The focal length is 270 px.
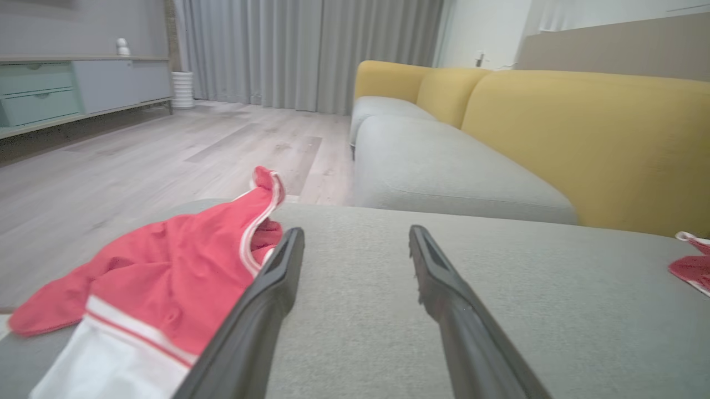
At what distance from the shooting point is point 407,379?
0.21 metres

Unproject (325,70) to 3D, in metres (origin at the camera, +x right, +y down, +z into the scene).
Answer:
(-0.379, -1.835, 3.473)

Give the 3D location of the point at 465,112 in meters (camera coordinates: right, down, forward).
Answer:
(0.681, -0.614, 1.661)

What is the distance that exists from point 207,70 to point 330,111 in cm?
166.2

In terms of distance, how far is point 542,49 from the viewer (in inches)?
57.08

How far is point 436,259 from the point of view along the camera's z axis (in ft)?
0.29

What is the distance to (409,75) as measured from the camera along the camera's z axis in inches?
105.39

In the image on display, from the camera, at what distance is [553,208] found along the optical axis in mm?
698

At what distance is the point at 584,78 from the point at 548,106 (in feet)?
0.41

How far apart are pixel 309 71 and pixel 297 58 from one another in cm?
20.2

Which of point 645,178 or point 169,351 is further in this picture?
point 645,178

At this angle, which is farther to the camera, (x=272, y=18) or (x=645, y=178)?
(x=272, y=18)

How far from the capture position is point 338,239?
1.207 ft

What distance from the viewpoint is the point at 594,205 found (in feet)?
2.33

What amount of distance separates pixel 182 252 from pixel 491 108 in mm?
1447

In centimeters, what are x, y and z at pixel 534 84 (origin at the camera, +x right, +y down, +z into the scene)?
(70.7, -50.1, 103.8)

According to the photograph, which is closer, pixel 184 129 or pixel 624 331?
pixel 624 331

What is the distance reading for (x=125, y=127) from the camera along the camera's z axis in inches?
80.76

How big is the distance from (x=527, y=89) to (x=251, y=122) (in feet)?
7.89

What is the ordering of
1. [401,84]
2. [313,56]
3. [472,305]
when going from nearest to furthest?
[472,305], [401,84], [313,56]

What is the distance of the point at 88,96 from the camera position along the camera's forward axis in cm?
166.8

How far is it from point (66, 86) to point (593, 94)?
2.58 metres

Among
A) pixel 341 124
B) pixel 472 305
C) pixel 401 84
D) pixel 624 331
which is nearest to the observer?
pixel 472 305
